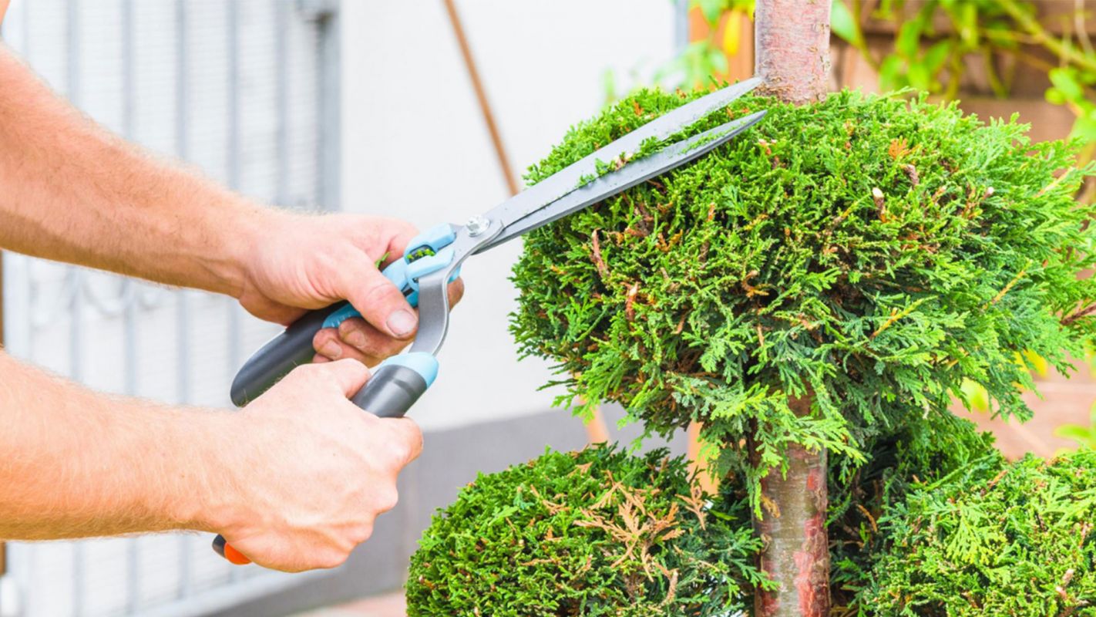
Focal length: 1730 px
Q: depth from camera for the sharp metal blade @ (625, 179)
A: About 117.4 centimetres.
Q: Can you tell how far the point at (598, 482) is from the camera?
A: Estimated at 123.1 centimetres.
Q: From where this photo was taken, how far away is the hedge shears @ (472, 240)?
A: Estimated at 126.0 centimetres.
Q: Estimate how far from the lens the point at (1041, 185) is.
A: Estimated at 119.9 centimetres.
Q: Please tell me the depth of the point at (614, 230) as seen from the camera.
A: It's roughly 117.8 centimetres from the lens.
